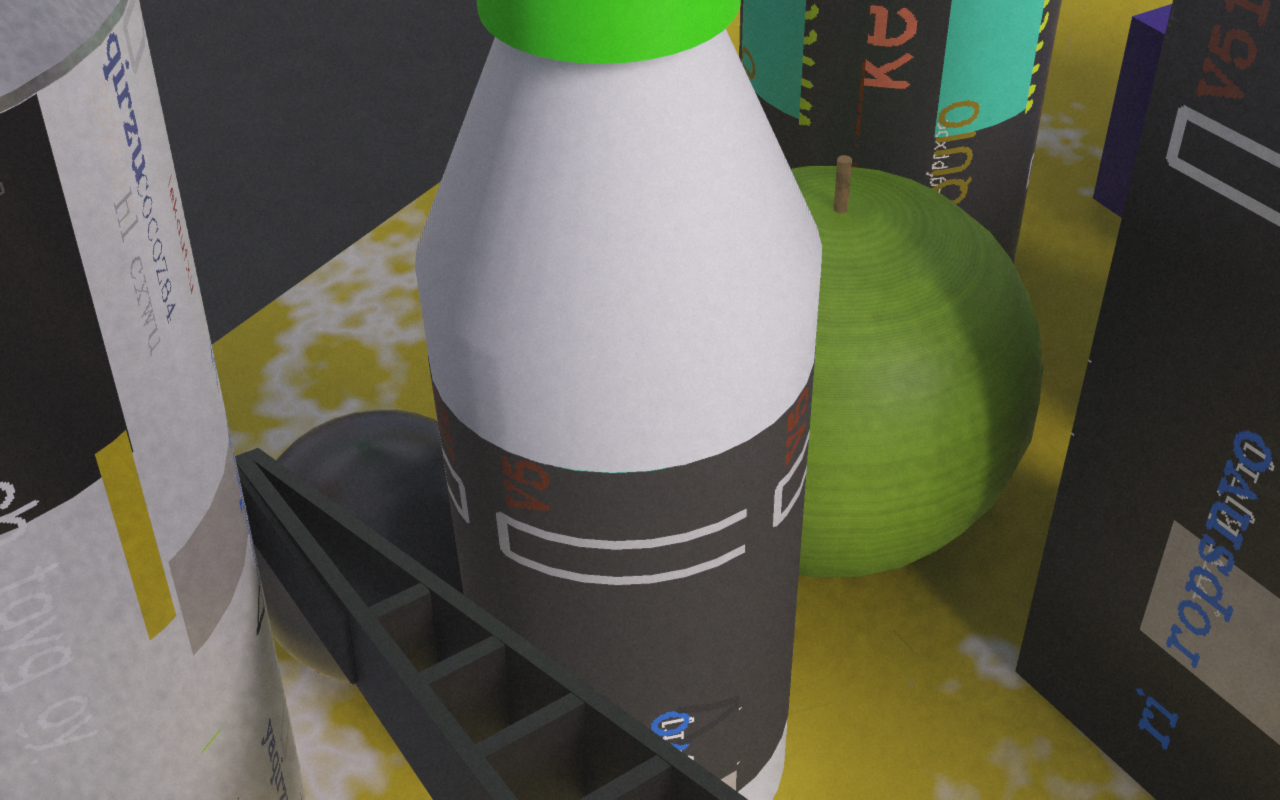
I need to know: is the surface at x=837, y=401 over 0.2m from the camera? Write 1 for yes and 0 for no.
1
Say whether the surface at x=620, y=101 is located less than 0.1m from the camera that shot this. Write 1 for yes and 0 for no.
0
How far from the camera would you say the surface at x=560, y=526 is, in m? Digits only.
0.187
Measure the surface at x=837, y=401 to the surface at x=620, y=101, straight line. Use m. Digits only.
0.094
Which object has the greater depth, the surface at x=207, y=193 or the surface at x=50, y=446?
surface at x=207, y=193
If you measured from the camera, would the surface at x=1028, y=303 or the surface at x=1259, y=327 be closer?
surface at x=1259, y=327
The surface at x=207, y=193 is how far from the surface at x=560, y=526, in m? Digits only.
1.523
